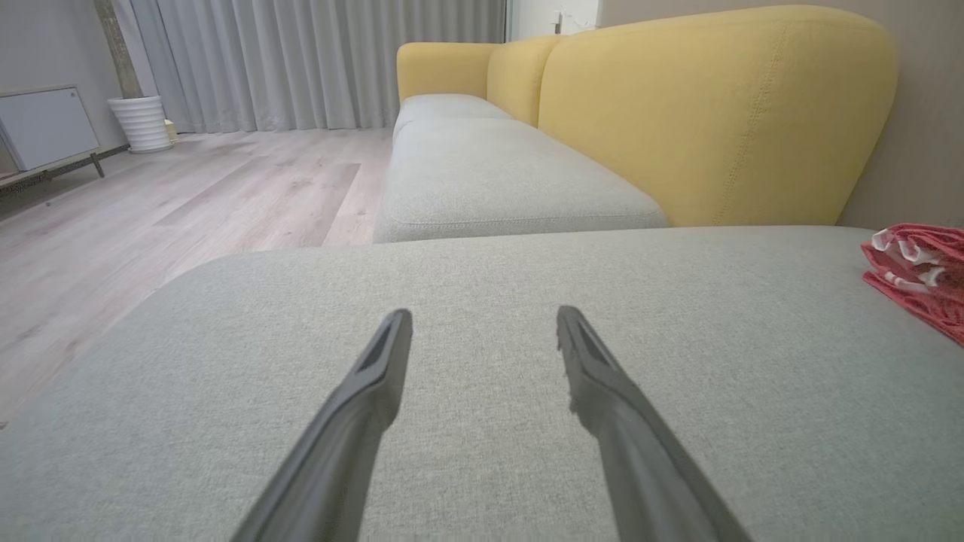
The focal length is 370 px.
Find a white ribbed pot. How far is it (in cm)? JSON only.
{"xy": [138, 111], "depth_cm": 246.3}
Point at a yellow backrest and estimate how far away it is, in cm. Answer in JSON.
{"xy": [724, 104], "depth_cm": 61.6}
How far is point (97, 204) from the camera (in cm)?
165.4
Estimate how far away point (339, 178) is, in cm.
203.8
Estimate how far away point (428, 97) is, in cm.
230.7
